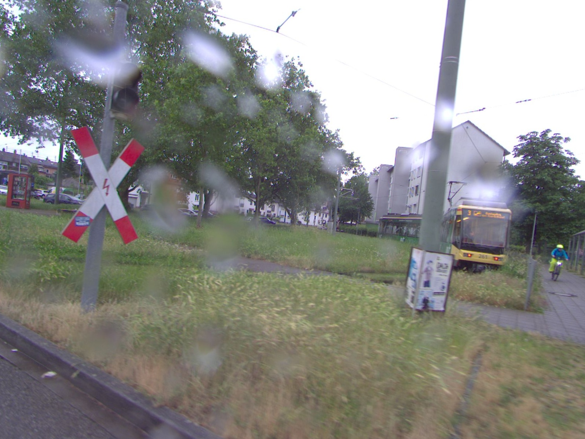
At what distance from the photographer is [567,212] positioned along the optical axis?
1217 inches

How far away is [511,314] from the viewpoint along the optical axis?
7.61 m

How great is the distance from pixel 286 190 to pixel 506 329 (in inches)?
1617

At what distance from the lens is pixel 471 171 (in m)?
50.1

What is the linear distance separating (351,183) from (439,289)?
69434 millimetres

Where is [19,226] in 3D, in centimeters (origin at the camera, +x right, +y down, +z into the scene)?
(-734, 18, 986)

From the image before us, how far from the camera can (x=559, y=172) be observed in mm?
34452

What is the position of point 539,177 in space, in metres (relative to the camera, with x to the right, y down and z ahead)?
(22.86, -3.75, 33.07)

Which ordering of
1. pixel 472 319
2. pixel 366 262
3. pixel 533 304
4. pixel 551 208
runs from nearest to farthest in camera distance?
pixel 472 319 → pixel 533 304 → pixel 366 262 → pixel 551 208

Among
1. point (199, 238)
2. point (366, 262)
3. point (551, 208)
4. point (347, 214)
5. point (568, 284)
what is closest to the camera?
point (366, 262)

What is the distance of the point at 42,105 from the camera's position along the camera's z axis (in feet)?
74.8

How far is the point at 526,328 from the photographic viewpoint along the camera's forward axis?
6373mm

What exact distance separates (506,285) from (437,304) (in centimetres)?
433

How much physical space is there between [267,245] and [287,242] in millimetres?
3946

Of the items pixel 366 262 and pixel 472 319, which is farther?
pixel 366 262

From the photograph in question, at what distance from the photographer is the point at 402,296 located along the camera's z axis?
5652 millimetres

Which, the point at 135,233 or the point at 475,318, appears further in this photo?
the point at 475,318

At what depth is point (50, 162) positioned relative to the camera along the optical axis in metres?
3.94

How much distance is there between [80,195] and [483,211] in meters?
74.1

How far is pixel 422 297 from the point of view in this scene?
17.5 feet

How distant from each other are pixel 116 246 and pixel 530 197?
38001 millimetres

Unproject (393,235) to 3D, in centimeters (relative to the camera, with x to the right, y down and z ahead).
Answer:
(1044, 160, 3684)
